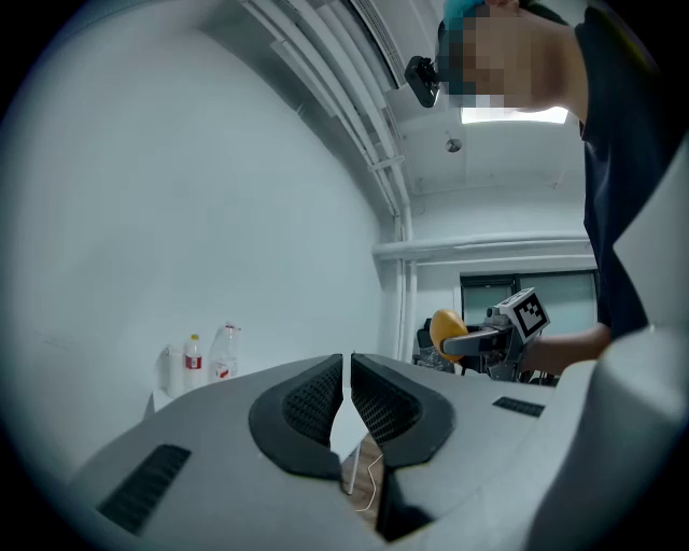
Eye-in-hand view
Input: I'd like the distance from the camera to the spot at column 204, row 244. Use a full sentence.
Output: The estimated depth of the spot at column 204, row 244 from the camera is 0.58m.
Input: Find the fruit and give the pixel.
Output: column 447, row 328
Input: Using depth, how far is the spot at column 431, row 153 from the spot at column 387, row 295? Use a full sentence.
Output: The spot at column 387, row 295 lies at a distance from the spot at column 431, row 153 of about 2.30m.
